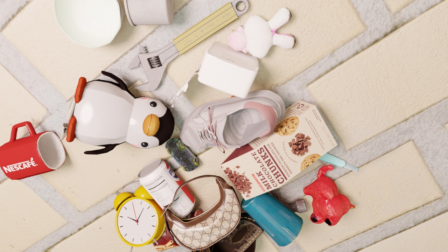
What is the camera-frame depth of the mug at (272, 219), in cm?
68.7
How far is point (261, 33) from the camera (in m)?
0.56
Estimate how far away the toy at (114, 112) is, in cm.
63.5
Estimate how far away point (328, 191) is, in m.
0.67
